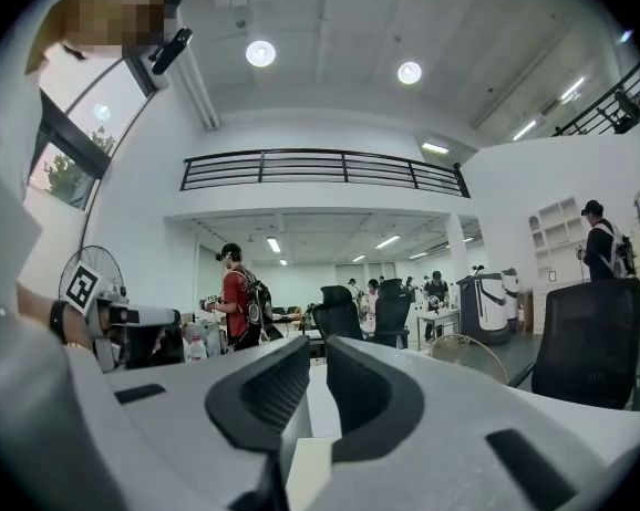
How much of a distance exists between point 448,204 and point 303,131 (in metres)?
3.473

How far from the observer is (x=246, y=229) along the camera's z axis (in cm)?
381.5

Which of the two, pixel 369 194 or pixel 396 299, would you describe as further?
pixel 369 194

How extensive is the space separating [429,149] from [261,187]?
5935 mm

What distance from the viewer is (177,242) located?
107.01 inches

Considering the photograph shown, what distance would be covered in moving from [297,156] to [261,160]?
2.222 feet

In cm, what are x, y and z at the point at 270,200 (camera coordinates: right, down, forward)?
(-77.3, -86.3, 248.3)

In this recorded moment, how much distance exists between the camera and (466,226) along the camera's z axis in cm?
398.1

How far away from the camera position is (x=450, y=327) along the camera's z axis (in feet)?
9.671

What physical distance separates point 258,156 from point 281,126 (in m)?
1.086

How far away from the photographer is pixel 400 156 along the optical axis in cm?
332.5

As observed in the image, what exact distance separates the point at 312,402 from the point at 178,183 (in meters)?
4.042

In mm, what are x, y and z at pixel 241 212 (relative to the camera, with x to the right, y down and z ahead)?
(-1294, -709, 2564)

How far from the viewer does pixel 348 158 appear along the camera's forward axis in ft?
9.941

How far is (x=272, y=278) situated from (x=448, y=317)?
16.615ft

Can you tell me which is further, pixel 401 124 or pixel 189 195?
pixel 401 124

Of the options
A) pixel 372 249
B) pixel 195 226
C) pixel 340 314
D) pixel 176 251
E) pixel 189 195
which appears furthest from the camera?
pixel 372 249

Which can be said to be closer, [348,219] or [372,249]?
[348,219]

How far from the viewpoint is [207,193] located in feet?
7.906

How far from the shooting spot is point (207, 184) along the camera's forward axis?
2660 mm

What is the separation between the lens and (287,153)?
2893 millimetres

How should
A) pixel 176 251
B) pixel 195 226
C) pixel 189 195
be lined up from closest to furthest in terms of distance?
pixel 189 195 → pixel 176 251 → pixel 195 226

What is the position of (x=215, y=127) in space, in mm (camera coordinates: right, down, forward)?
(-2484, -3049, 2980)
